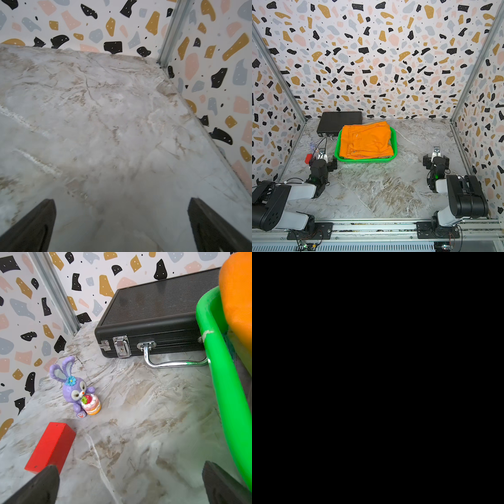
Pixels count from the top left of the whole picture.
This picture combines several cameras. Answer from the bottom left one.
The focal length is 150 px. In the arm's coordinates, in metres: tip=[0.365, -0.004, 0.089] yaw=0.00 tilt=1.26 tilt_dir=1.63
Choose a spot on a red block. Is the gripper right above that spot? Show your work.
Red block: pixel (52, 449)
Where the gripper would land: (147, 496)
Gap right in the picture ≈ -0.106 m
Gap up in the picture ≈ 0.043 m
Picture right, in the arm's axes = (cos(yaw), sin(yaw)) = (cos(0.00), sin(0.00)) = (1.000, 0.000)
Picture up, in the arm's axes = (-sin(yaw), cos(yaw)) = (0.000, 1.000)
Move = gap right · picture right + gap up · picture up = -0.106 · (1.000, 0.000) + 0.043 · (0.000, 1.000) = (-0.106, 0.043) m
New position = tip + move = (0.365, -0.004) + (-0.106, 0.043) = (0.259, 0.039) m
Length of the move = √((-0.106)² + 0.043²) = 0.114 m
Lined up (within 0.02 m)? 0.114 ≥ 0.02, so no
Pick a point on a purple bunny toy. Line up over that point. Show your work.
Purple bunny toy: pixel (77, 390)
Where the gripper would land: (147, 496)
Gap right in the picture ≈ -0.085 m
Gap up in the picture ≈ 0.110 m
Picture right, in the arm's axes = (cos(yaw), sin(yaw)) = (cos(0.00), sin(0.00)) = (1.000, 0.000)
Picture up, in the arm's axes = (-sin(yaw), cos(yaw)) = (0.000, 1.000)
Move = gap right · picture right + gap up · picture up = -0.085 · (1.000, 0.000) + 0.110 · (0.000, 1.000) = (-0.085, 0.110) m
New position = tip + move = (0.365, -0.004) + (-0.085, 0.110) = (0.280, 0.106) m
Length of the move = √((-0.085)² + 0.110²) = 0.139 m
Lined up already (within 0.02 m)? 0.139 ≥ 0.02, so no
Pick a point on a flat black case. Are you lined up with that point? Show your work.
Flat black case: pixel (151, 316)
Where the gripper would land: (147, 496)
Gap right in the picture ≈ 0.033 m
Gap up in the picture ≈ 0.223 m
Picture right, in the arm's axes = (cos(yaw), sin(yaw)) = (cos(0.00), sin(0.00)) = (1.000, 0.000)
Picture up, in the arm's axes = (-sin(yaw), cos(yaw)) = (0.000, 1.000)
Move = gap right · picture right + gap up · picture up = 0.033 · (1.000, 0.000) + 0.223 · (0.000, 1.000) = (0.033, 0.223) m
New position = tip + move = (0.365, -0.004) + (0.033, 0.223) = (0.398, 0.219) m
Length of the move = √(0.033² + 0.223²) = 0.225 m
Lined up (within 0.02 m)? 0.225 ≥ 0.02, so no
